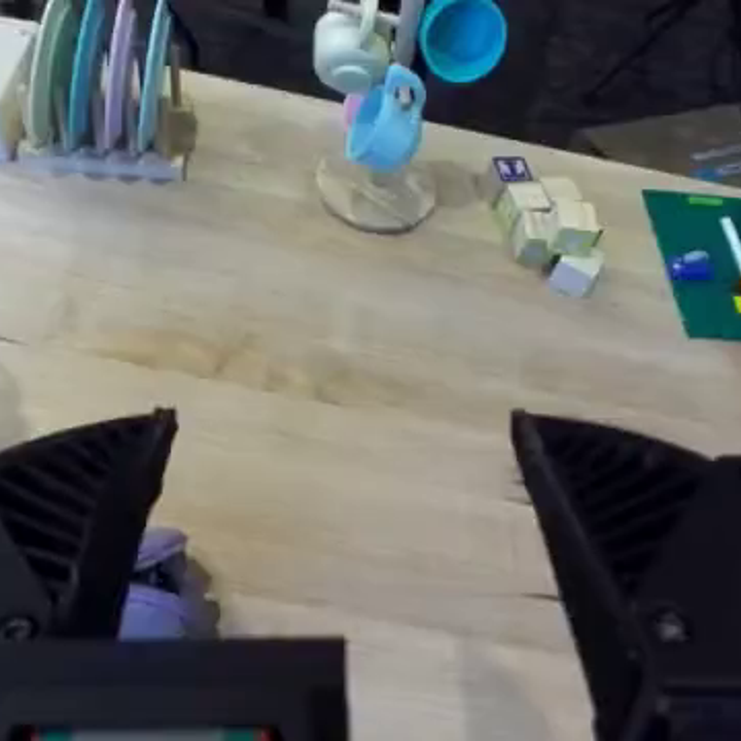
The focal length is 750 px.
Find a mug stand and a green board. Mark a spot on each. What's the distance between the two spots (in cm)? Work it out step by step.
Mug stand: pixel (383, 202), depth ≈ 61.5 cm
Green board: pixel (686, 215), depth ≈ 66.5 cm
Gap across the image ≈ 27.1 cm
Depth gap = 66.5 − 61.5 = 5.0 cm
Total distance = √(gap across the image² + depth gap²) = √(27.1² + 5.0²) = 27.6 cm
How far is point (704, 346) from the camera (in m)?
0.591
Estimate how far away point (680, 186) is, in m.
0.686
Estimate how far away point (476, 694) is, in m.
0.427
